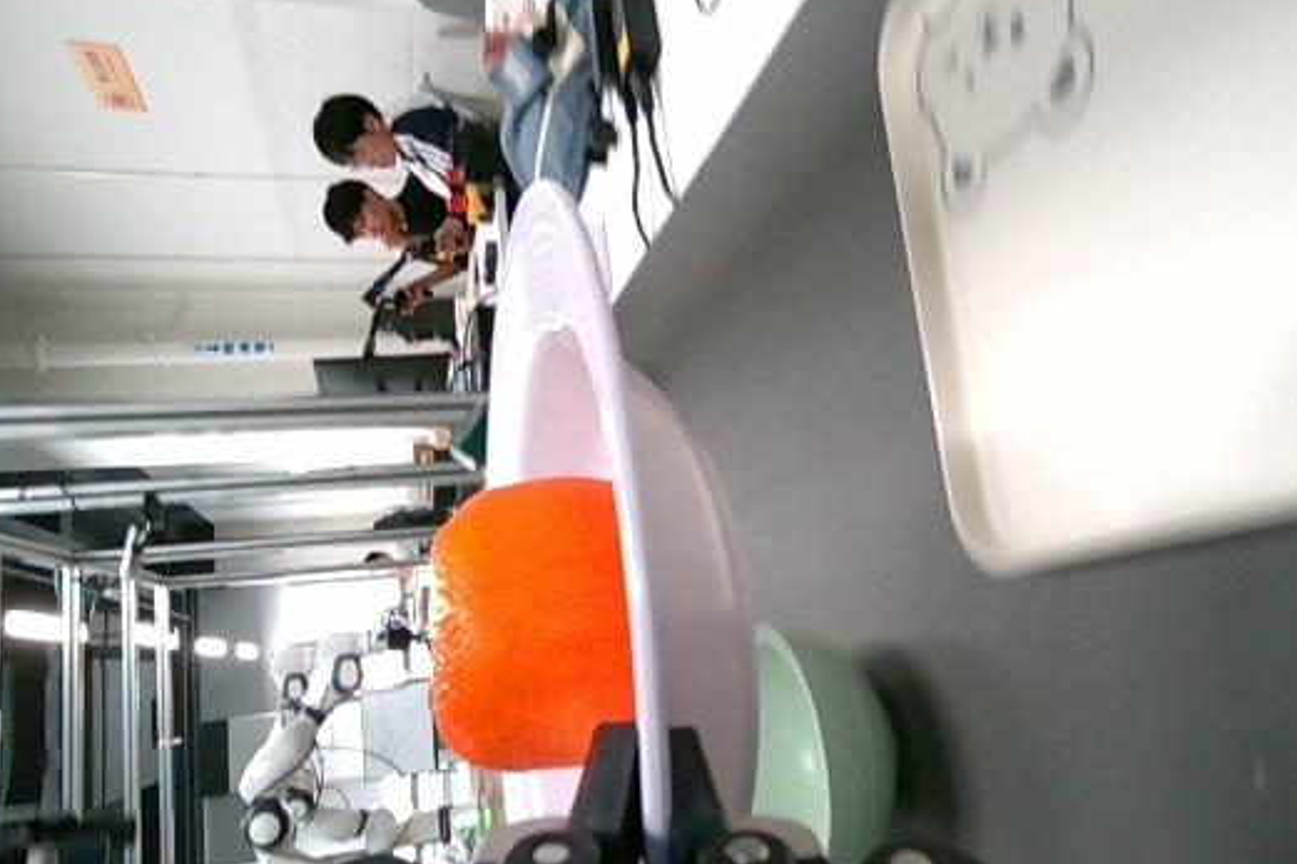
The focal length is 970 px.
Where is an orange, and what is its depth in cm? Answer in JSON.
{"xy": [529, 631], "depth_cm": 19.5}
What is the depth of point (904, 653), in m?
0.490
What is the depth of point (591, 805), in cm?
13.2
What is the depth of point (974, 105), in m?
0.407
